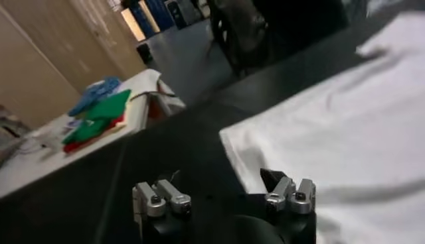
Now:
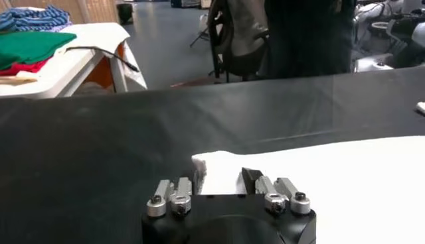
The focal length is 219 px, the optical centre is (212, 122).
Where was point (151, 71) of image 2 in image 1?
[182, 92]
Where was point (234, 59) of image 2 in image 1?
[245, 55]
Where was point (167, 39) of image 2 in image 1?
[185, 59]
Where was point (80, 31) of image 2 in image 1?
[130, 85]
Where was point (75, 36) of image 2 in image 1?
[130, 90]
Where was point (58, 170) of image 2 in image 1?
[164, 159]
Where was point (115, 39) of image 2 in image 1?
[153, 80]
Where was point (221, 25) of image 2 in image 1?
[225, 31]
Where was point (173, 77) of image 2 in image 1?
[202, 89]
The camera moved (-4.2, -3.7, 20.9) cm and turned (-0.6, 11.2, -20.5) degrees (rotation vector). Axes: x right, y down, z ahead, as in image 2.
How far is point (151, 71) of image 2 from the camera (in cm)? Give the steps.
Same point in image 1: (182, 92)
Lens distortion: small
Without the rotation = (182, 92) rotated by (0.6, -11.2, 20.5) degrees = (151, 72)
Shift in y = 72 − 71 = 1 px, too small to triangulate
Depth by eye ≈ 244.6 cm
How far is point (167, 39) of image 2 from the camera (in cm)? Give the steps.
Same point in image 1: (185, 59)
Lens distortion: small
Without the rotation = (185, 59) rotated by (0.6, -11.2, 20.5) degrees = (166, 41)
Shift in y = 41 − 39 = 2 px, too small to triangulate
Depth by eye ≈ 337.6 cm
